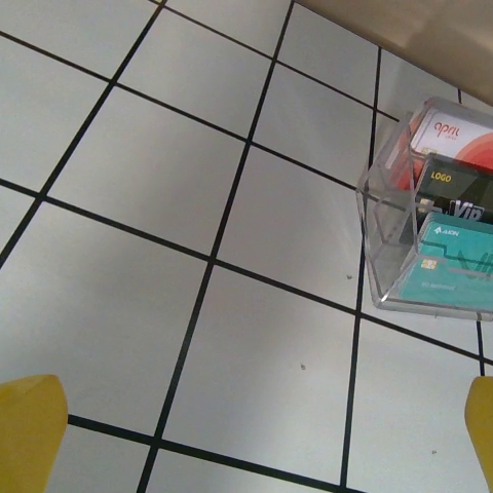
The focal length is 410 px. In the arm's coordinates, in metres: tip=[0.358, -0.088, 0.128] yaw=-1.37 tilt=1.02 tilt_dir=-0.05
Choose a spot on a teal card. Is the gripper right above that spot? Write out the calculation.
Teal card: at (471, 262)
Spot straight below the gripper: (166, 435)
Gap right in the picture ~ 0.177 m
Gap up in the picture ~ 0.105 m
Picture right, in the arm's axes = (cos(yaw), sin(yaw)) = (cos(-1.37), sin(-1.37)) = (0.199, -0.980)
Picture up, in the arm's axes = (-sin(yaw), cos(yaw)) = (0.980, 0.199)
Move = gap right * picture right + gap up * picture up = 0.177 * (0.199, -0.980) + 0.105 * (0.980, 0.199) = (0.138, -0.153) m
New position = tip + move = (0.358, -0.088) + (0.138, -0.153) = (0.496, -0.241) m
Distance to move = sqrt(0.138**2 + (-0.153)**2) = 0.206 m
Lined up (within 0.02 m)? 0.206 >= 0.02, so no
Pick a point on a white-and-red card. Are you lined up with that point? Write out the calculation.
White-and-red card: at (471, 144)
Spot straight below the gripper: (166, 435)
Gap right in the picture ~ 0.166 m
Gap up in the picture ~ 0.175 m
Picture right, in the arm's axes = (cos(yaw), sin(yaw)) = (cos(-1.37), sin(-1.37)) = (0.199, -0.980)
Picture up, in the arm's axes = (-sin(yaw), cos(yaw)) = (0.980, 0.199)
Move = gap right * picture right + gap up * picture up = 0.166 * (0.199, -0.980) + 0.175 * (0.980, 0.199) = (0.205, -0.128) m
New position = tip + move = (0.358, -0.088) + (0.205, -0.128) = (0.563, -0.216) m
Distance to move = sqrt(0.205**2 + (-0.128)**2) = 0.242 m
Lined up (within 0.02 m)? 0.242 >= 0.02, so no
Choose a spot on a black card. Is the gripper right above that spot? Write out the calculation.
Black card: at (466, 190)
Spot straight below the gripper: (166, 435)
Gap right in the picture ~ 0.169 m
Gap up in the picture ~ 0.149 m
Picture right, in the arm's axes = (cos(yaw), sin(yaw)) = (cos(-1.37), sin(-1.37)) = (0.199, -0.980)
Picture up, in the arm's axes = (-sin(yaw), cos(yaw)) = (0.980, 0.199)
Move = gap right * picture right + gap up * picture up = 0.169 * (0.199, -0.980) + 0.149 * (0.980, 0.199) = (0.180, -0.136) m
New position = tip + move = (0.358, -0.088) + (0.180, -0.136) = (0.538, -0.224) m
Distance to move = sqrt(0.180**2 + (-0.136)**2) = 0.226 m
Lined up (within 0.02 m)? 0.226 >= 0.02, so no
